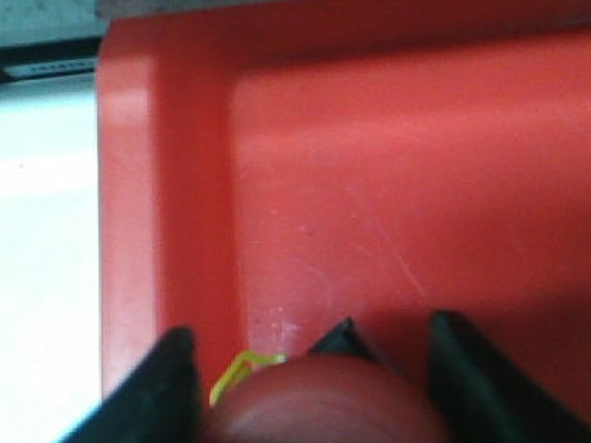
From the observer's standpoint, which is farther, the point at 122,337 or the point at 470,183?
the point at 470,183

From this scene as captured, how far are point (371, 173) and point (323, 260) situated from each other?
0.024 m

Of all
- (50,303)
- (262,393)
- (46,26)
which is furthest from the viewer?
(50,303)

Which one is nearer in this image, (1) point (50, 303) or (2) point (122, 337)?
(2) point (122, 337)

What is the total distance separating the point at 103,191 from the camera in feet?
0.527

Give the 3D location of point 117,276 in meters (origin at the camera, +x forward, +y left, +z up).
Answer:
(0.157, 0.036, -0.011)

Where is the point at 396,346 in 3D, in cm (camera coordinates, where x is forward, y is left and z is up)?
(17.6, -2.3, -2.9)

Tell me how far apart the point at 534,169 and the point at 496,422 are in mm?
103

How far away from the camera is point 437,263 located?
0.178 meters

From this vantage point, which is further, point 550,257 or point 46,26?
point 550,257

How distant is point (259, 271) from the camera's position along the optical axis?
181mm

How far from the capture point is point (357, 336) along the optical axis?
0.542 ft

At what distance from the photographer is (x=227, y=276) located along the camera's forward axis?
17.7 cm

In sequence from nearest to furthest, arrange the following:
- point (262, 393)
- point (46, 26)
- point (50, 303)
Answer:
point (262, 393) → point (46, 26) → point (50, 303)

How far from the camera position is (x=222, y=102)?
0.607 ft

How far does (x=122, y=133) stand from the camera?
0.162 m

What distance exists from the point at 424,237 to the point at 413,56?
1.74 inches

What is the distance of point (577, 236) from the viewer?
17.4 cm

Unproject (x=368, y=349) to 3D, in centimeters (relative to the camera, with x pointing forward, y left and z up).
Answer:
(16.3, -1.6, -2.7)

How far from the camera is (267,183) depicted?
185 millimetres

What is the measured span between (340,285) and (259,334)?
2.2cm

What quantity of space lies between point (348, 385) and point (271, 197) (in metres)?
0.093

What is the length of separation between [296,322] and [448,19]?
0.077 m
